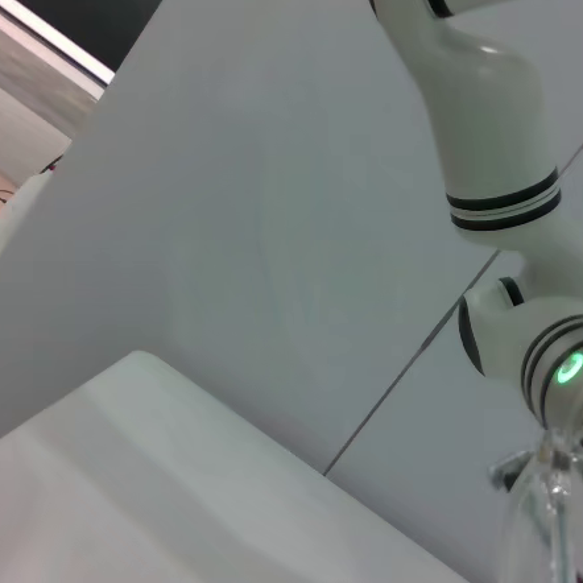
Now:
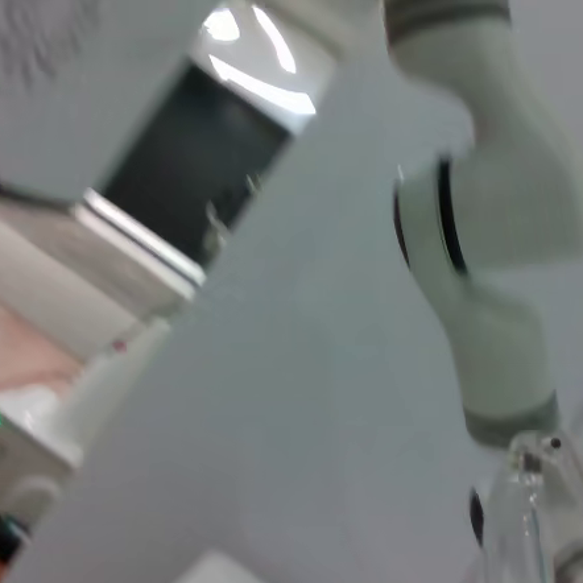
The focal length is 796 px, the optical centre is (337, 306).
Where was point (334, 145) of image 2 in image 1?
out of view
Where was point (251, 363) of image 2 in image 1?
[170, 165]
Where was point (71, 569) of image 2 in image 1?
out of view
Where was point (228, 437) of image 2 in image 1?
[147, 243]
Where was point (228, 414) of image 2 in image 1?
[147, 220]
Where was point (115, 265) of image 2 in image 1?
[56, 89]
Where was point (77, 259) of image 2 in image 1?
[14, 79]
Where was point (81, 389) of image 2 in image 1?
[14, 211]
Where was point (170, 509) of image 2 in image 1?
[88, 316]
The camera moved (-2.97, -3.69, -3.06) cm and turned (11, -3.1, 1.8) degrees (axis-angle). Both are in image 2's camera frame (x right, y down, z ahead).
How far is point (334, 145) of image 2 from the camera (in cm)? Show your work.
Match in image 1: out of view, so can't triangulate
Estimated depth ≈ 77.3 cm
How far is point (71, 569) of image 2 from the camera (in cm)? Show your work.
Match in image 1: out of view, so can't triangulate
Estimated depth ≈ 80.0 cm
